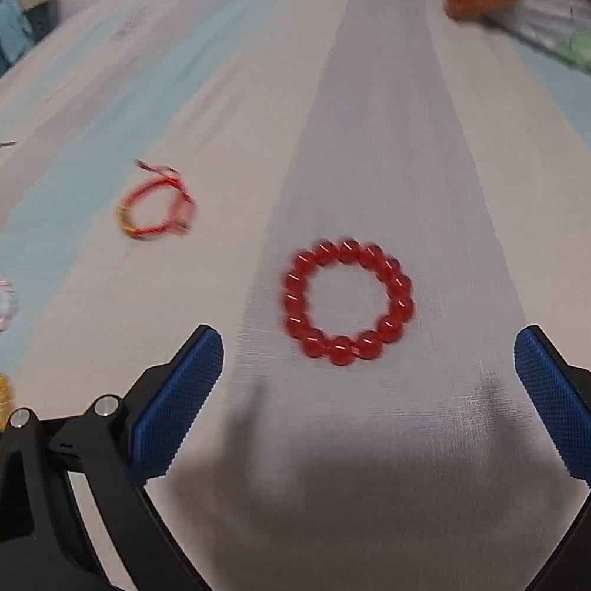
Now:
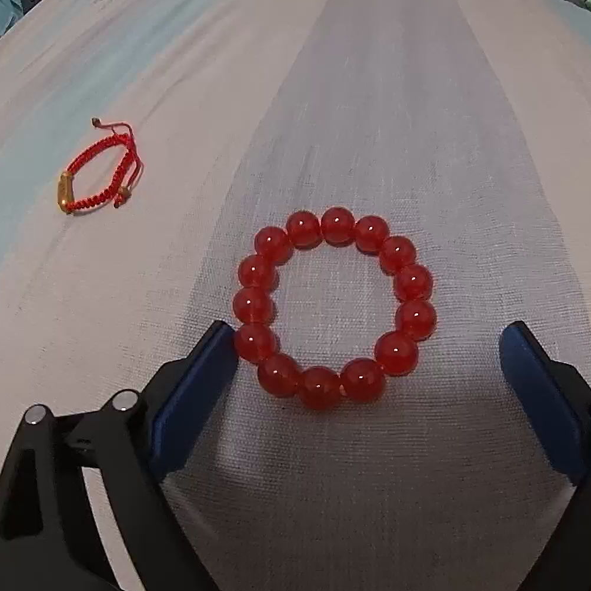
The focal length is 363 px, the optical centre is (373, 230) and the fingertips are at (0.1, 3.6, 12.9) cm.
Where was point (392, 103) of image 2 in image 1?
[384, 158]
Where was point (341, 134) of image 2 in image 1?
[347, 182]
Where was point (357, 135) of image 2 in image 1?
[359, 183]
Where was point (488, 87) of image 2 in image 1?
[458, 145]
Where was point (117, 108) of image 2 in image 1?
[156, 151]
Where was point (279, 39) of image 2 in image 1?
[291, 98]
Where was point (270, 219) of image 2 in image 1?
[300, 244]
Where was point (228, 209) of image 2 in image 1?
[269, 236]
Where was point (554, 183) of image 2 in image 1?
[502, 220]
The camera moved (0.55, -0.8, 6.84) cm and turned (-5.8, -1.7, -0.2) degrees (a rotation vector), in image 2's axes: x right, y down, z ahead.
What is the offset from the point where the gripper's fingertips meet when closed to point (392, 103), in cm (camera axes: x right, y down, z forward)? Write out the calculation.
Match in image 1: (384, 158)
Lens distortion: too large to triangulate
Depth ≈ 19.7 cm
Right of the camera ≈ 1.1 cm
Down from the camera ≈ -7.2 cm
Offset = (right, down, depth) - fingertips = (1.1, -7.2, 19.7) - (0.1, 3.6, 12.9) = (1.0, -10.8, 6.8) cm
If I closed now, would that point be between the fingertips? no
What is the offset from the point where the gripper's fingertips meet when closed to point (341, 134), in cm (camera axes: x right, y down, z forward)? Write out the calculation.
Match in image 1: (347, 182)
Lens distortion: small
Without the rotation = (347, 182) rotated by (5.8, 1.7, 0.2) degrees = (358, 144)
Disparity in x = 358 - 341 = 17 px
Pixels from centre = 358 - 373 = -15 px
Depth = (focal length × move right - pixels from centre × move ahead) / disparity = (363 × 0.55 - (-15) × 6.84) / 17 = (199.65 - (-102.6)) / 17 = 302.25 / 17 = 17.8 cm
Right of the camera ≈ -1.6 cm
Down from the camera ≈ -4.9 cm
Offset = (right, down, depth) - fingertips = (-1.6, -4.9, 17.8) - (0.1, 3.6, 12.9) = (-1.7, -8.5, 4.9) cm
If I closed now, would that point be between the fingertips? no
